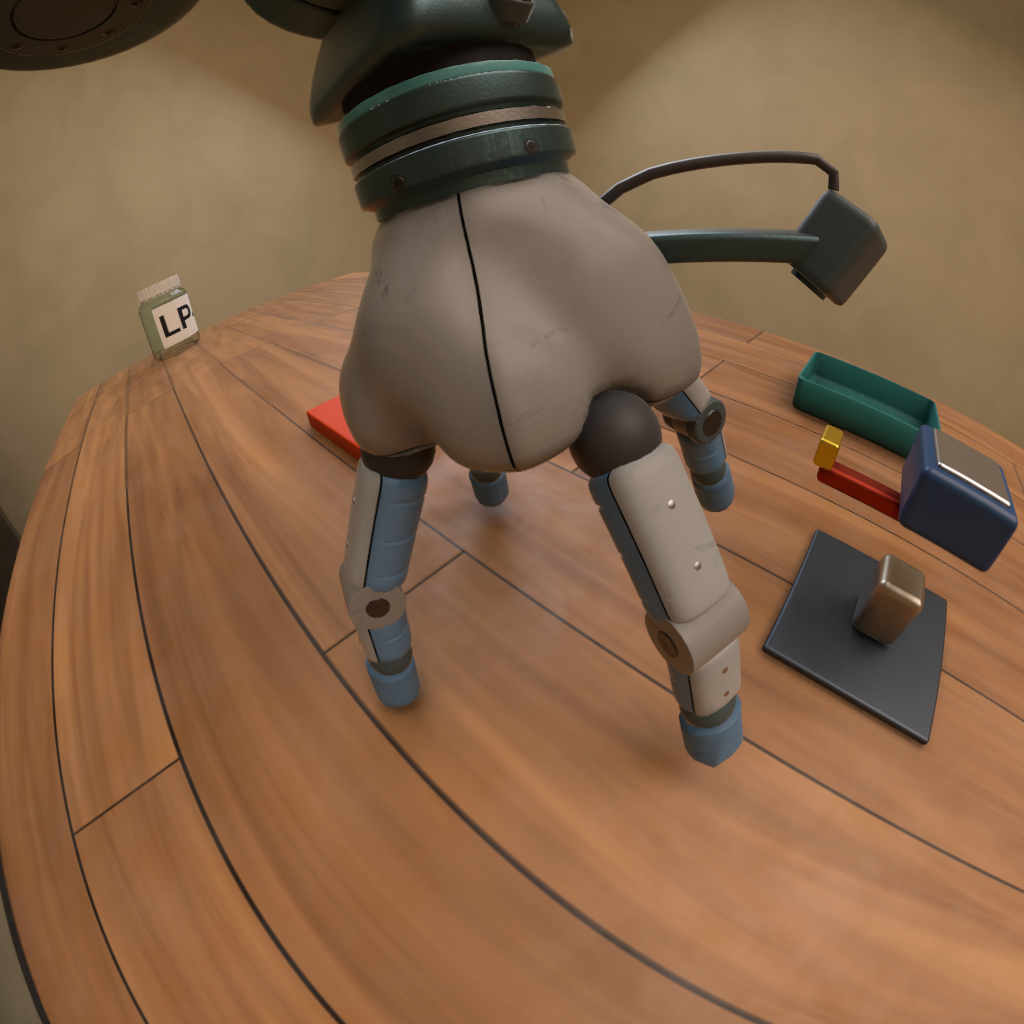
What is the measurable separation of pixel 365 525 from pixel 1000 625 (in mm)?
379

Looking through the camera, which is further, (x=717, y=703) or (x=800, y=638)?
(x=800, y=638)

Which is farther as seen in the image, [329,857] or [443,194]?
[329,857]

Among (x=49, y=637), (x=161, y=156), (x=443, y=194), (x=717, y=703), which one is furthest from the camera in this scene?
(x=161, y=156)

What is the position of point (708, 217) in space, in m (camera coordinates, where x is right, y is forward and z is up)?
(1.002, 1.751, 1.502)

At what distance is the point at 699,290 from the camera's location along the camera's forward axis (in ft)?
6.68

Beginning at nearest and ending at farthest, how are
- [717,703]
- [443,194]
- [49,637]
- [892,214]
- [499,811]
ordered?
[443,194], [717,703], [499,811], [49,637], [892,214]

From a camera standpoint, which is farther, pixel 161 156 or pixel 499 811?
pixel 161 156

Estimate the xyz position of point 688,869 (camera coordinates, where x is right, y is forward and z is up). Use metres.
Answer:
(0.066, 0.118, -0.133)

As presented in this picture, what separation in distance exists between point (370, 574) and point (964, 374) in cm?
243.5

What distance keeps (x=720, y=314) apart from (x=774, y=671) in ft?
7.84

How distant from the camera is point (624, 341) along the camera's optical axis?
9.0 centimetres

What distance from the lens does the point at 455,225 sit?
0.261ft

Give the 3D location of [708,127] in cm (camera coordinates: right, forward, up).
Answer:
(96.3, 142.9, 188.3)

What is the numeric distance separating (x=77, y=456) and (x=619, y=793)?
82.1 centimetres

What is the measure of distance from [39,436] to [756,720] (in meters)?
2.96

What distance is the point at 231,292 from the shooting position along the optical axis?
6.385 ft

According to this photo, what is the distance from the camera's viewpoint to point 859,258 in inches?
2.73

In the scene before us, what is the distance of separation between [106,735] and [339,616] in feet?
0.57

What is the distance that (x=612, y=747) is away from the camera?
0.532 feet

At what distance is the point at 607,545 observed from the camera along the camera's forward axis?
251 mm

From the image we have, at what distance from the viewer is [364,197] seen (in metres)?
0.08

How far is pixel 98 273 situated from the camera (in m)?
1.31
